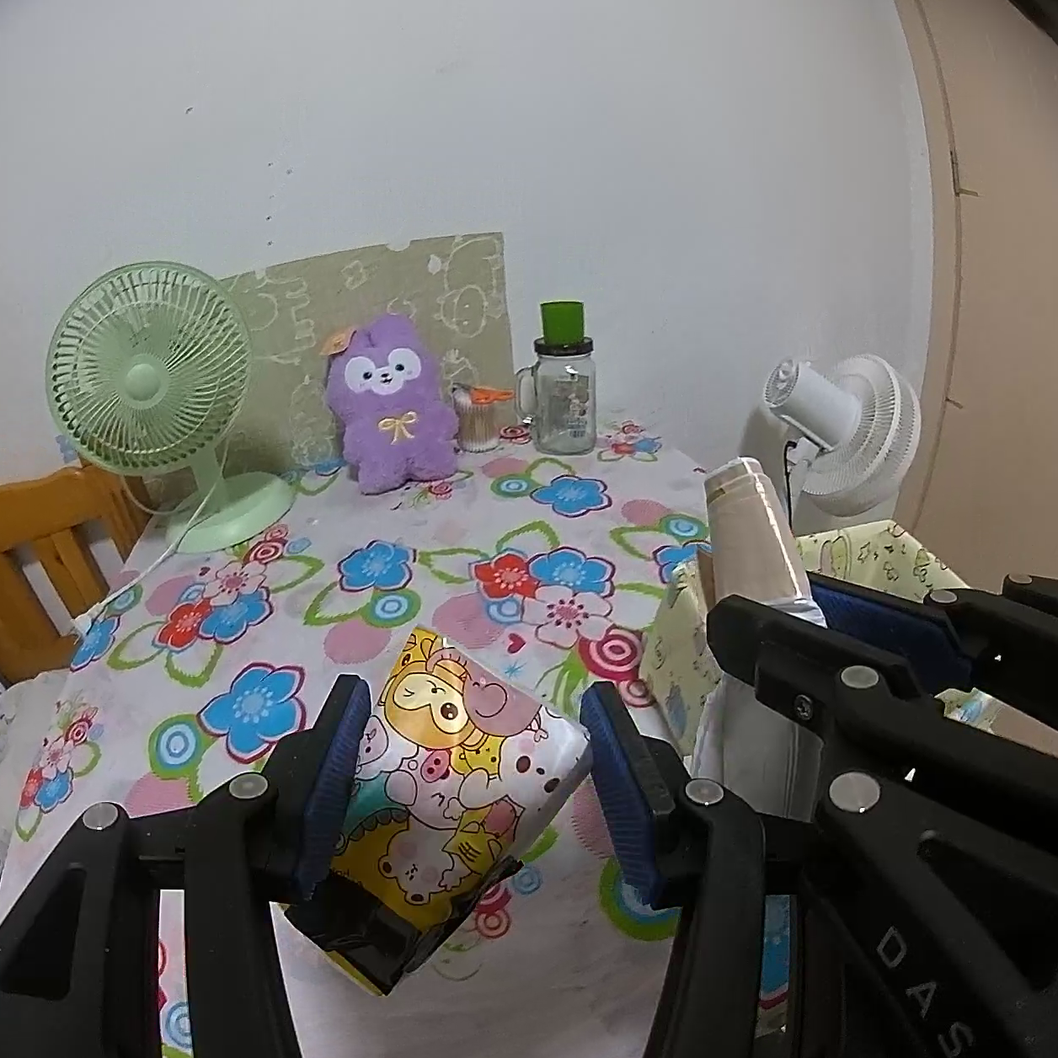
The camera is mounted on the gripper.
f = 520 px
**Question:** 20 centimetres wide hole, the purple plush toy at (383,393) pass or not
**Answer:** yes

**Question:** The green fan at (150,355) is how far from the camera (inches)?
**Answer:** 14.8

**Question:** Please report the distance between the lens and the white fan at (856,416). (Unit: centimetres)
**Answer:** 64.3

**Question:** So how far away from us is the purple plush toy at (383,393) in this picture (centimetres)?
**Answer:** 57.2

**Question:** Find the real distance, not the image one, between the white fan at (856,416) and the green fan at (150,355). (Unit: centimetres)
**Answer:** 94.4

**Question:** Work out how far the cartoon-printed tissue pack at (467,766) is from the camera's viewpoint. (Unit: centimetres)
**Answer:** 10.0

